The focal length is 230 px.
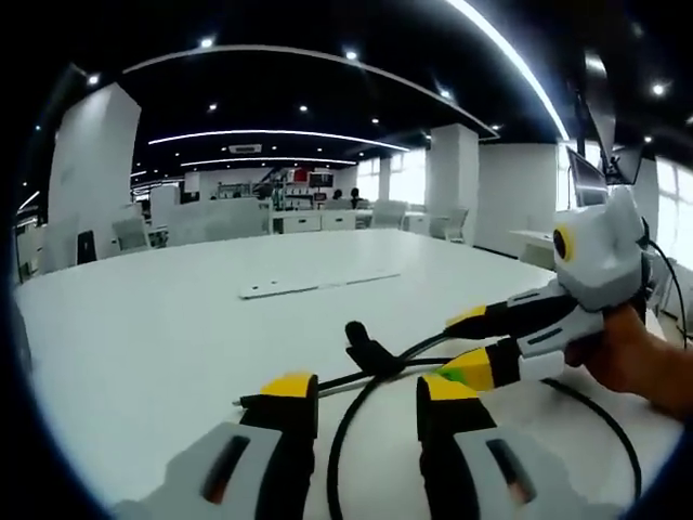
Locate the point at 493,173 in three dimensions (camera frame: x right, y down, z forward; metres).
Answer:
(2.915, -2.096, 4.229)

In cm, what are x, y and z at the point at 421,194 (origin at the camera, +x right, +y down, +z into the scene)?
(139.0, -173.2, 513.3)

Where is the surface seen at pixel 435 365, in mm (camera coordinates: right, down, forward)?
(64, 87, 183)

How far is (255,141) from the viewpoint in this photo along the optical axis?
463.3 cm

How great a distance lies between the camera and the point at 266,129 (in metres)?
3.863

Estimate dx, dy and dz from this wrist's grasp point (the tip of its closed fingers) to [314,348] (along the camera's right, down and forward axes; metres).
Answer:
(-0.044, 0.026, 0.079)

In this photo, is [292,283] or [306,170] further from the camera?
[306,170]

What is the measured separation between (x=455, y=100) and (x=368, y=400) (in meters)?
4.073

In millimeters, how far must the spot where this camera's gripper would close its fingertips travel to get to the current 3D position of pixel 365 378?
59

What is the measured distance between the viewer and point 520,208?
3786mm

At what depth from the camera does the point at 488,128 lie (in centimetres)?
333.0

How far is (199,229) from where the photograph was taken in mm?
780

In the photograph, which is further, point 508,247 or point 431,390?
point 508,247

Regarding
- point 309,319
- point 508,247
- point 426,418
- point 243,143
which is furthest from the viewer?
point 243,143

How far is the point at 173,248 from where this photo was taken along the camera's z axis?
60.2 centimetres

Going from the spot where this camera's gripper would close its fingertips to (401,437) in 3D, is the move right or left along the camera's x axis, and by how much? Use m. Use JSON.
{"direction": "right", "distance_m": 0.026}

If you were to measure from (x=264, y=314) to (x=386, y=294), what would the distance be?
0.573ft

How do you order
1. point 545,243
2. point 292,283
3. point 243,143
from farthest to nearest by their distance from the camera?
point 243,143, point 545,243, point 292,283

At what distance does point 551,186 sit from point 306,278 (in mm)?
4864

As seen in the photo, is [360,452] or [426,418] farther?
[360,452]

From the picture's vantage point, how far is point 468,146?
3.602 m

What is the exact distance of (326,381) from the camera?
5.95 inches

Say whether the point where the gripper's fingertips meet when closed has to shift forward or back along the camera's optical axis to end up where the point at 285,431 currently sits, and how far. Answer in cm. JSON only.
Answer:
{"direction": "back", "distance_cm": 7.0}

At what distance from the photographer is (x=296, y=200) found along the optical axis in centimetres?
492.9

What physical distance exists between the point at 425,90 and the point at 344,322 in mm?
3439

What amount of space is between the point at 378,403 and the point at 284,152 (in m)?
6.289

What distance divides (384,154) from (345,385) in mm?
6118
